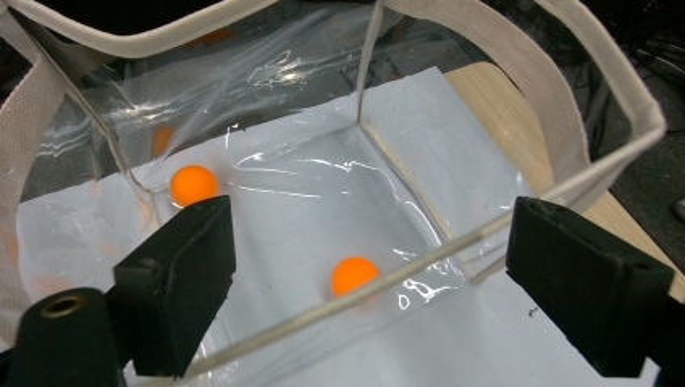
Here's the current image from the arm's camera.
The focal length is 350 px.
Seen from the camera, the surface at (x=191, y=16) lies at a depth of 6 in.
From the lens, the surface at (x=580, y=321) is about 3 in away.
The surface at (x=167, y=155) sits 13 in from the camera.
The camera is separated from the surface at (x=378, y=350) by 11 in.
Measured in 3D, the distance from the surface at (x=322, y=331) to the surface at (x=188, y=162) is 8 in.
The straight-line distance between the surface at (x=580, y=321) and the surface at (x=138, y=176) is 14 in.
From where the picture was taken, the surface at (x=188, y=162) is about 14 in away.
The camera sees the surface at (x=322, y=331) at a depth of 11 in.
